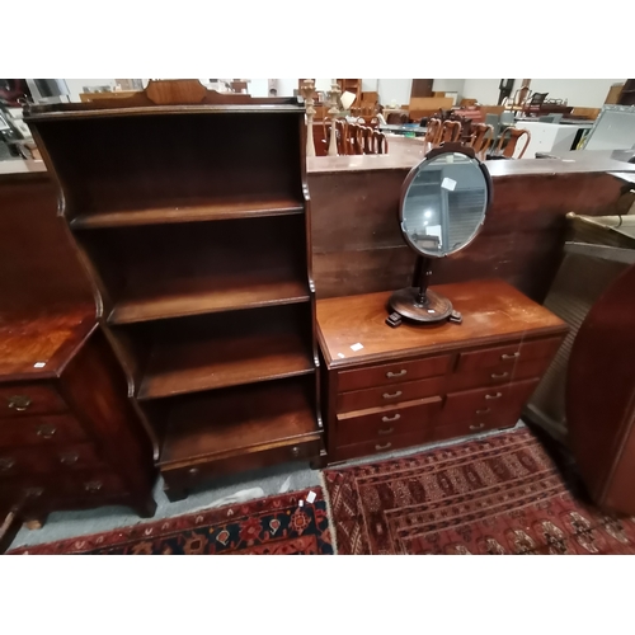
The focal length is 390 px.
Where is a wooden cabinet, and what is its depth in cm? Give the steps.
Position in the image: (200, 269)
Endpoints: (150, 86), (253, 464)
Apparent span = sqrt((253 - 150)**2 + (464 - 86)**2) = 392 px
Real span ~ 114.5 cm
Depth = focal length * real span / apparent span = 390 * 114.5 / 392 = 113.9 cm
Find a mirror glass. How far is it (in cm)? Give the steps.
Position in the image: (445, 205)
Endpoints: (423, 254), (464, 155)
Apparent span = sqrt((464 - 423)**2 + (254 - 155)**2) = 107 px
Real span ~ 33.7 cm
Depth = focal length * real span / apparent span = 390 * 33.7 / 107 = 122.8 cm
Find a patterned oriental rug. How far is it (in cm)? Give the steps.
Position in the image: (217, 531)
Endpoints: (9, 551), (327, 521)
Apparent span = sqrt((327 - 9)**2 + (551 - 521)**2) = 319 px
Real span ~ 106.9 cm
Depth = focal length * real span / apparent span = 390 * 106.9 / 319 = 130.7 cm
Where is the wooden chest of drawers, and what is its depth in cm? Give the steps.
Position in the image: (429, 368)
Endpoints: (325, 394), (564, 333)
Apparent span = sqrt((564 - 325)**2 + (394 - 333)**2) = 247 px
Real span ~ 85.3 cm
Depth = focal length * real span / apparent span = 390 * 85.3 / 247 = 134.7 cm
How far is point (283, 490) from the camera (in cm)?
141.7
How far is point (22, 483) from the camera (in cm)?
116.7
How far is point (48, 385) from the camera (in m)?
0.981
